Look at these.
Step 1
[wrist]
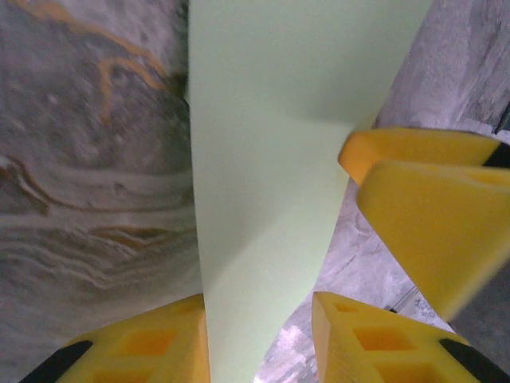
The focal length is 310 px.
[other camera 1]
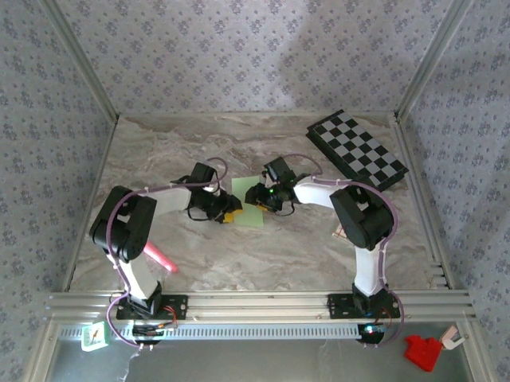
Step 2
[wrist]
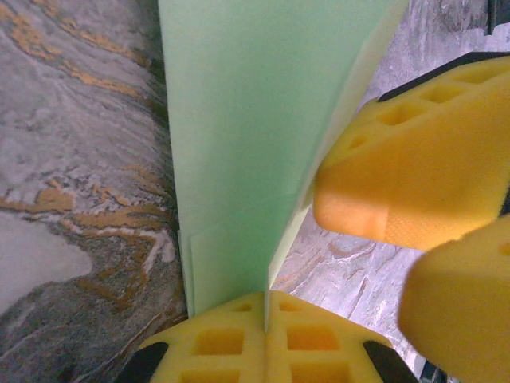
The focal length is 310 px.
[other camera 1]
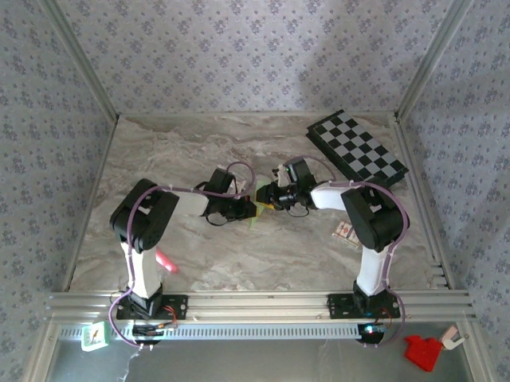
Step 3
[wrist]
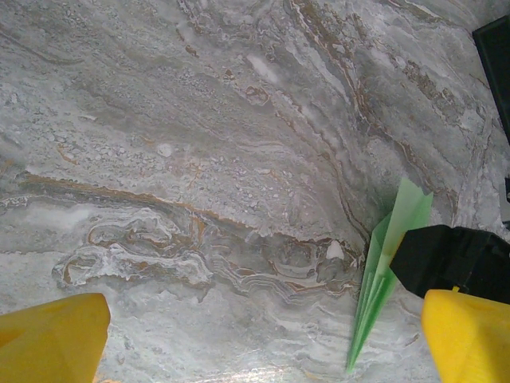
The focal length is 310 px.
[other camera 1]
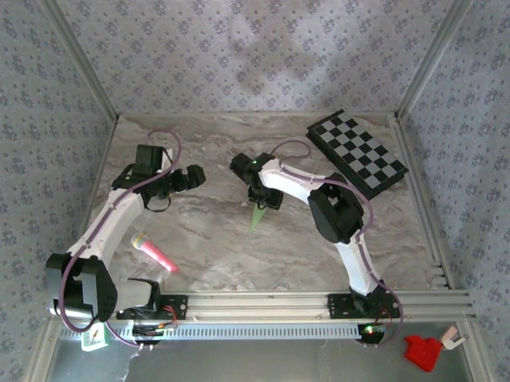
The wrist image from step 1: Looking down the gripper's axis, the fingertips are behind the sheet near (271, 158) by 2.7 cm.
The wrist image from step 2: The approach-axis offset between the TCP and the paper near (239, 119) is 0.6 cm.
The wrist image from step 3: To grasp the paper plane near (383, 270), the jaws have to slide right.
